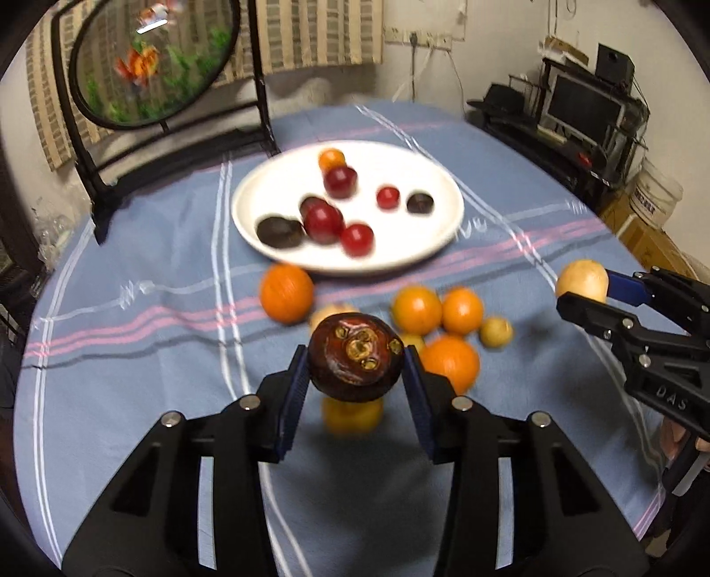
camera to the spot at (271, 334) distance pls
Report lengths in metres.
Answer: ~0.208 m
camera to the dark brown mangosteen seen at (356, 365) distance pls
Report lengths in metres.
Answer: ~0.106 m
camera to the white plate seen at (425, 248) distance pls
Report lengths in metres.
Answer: ~0.221 m
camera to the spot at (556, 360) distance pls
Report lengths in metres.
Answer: ~0.181 m
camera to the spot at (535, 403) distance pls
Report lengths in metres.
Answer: ~0.160 m
